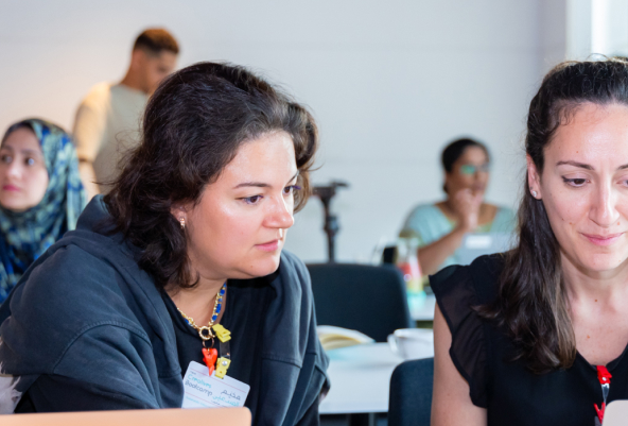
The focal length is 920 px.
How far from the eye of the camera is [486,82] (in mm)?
5419

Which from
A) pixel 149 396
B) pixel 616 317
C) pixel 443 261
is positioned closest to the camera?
pixel 149 396

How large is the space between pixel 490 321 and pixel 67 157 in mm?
1624

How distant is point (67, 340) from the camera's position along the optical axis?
4.36ft

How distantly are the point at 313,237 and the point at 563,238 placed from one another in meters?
3.84

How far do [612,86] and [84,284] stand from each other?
0.91 meters

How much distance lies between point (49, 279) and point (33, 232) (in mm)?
1376

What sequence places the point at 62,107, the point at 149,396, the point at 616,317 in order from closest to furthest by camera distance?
the point at 149,396 < the point at 616,317 < the point at 62,107

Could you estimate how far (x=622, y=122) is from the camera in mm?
1483

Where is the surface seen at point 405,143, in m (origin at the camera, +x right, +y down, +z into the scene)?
(0.54, -0.40, 5.35)

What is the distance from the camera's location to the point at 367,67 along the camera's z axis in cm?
530

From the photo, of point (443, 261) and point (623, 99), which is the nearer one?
point (623, 99)

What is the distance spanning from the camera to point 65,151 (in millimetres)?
2791

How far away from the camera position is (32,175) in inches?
107

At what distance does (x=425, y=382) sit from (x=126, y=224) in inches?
25.8

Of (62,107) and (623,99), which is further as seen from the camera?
(62,107)

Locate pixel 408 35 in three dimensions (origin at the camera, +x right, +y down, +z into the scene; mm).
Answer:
(553, -1031, 5334)

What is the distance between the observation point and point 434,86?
5.37 m

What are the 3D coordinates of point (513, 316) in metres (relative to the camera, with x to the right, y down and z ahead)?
(0.35, 0.18, 1.57)

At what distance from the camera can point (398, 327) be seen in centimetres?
291

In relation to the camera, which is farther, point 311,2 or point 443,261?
point 311,2

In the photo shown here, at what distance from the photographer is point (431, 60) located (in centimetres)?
535

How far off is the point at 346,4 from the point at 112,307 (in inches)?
163
